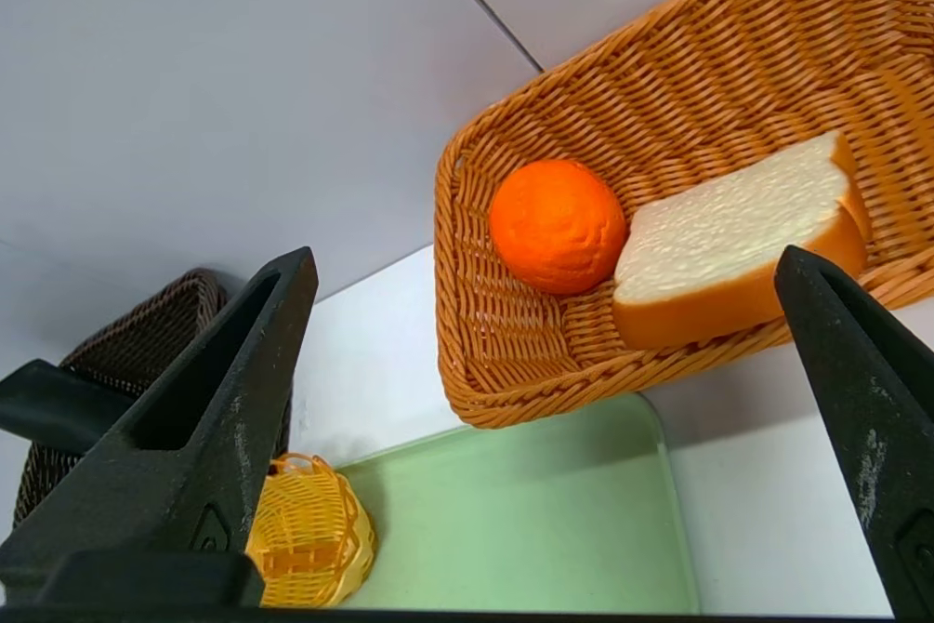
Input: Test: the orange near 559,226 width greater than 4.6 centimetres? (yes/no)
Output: yes
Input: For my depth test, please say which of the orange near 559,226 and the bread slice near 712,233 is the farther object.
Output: orange
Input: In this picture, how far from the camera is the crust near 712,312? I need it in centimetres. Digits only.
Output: 22.5
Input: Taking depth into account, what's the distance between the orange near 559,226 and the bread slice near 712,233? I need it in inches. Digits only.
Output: 3.3
